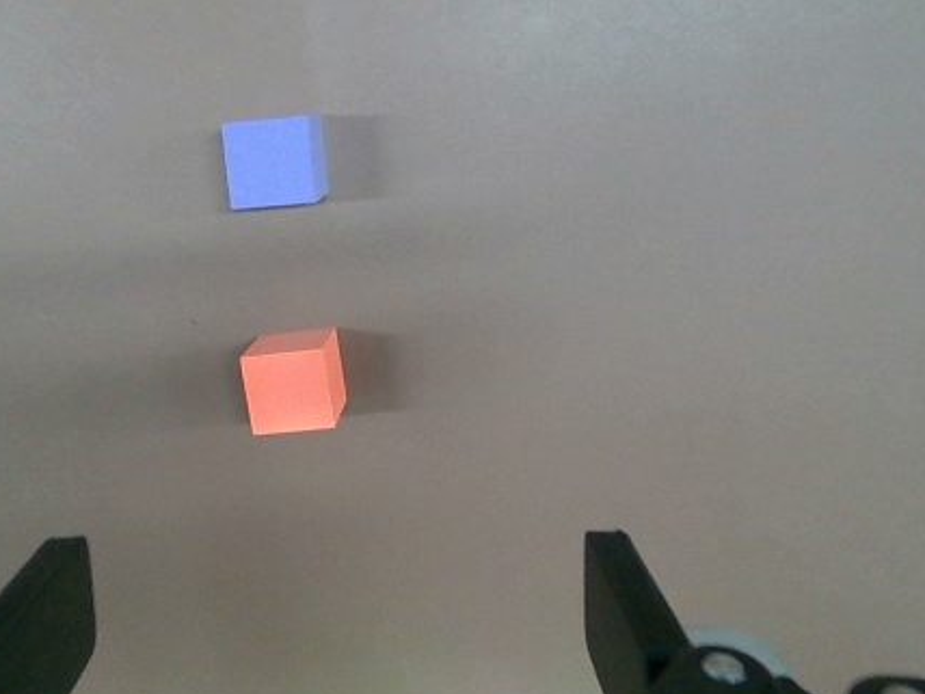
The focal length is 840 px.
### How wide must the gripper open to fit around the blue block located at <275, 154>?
Best guess: 6.7 cm.

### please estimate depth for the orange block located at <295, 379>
Depth: 59.8 cm.

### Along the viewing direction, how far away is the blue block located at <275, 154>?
I'd say 56.9 cm.

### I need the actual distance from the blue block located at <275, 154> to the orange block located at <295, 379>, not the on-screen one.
Close to 16.0 cm.

